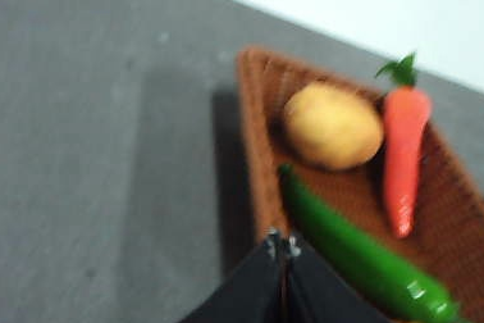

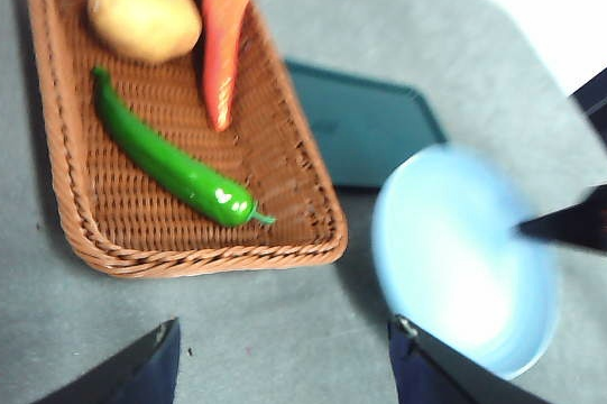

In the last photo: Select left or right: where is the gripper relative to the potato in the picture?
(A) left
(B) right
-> (B) right
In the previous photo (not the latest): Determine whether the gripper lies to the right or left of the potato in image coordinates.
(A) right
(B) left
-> (B) left
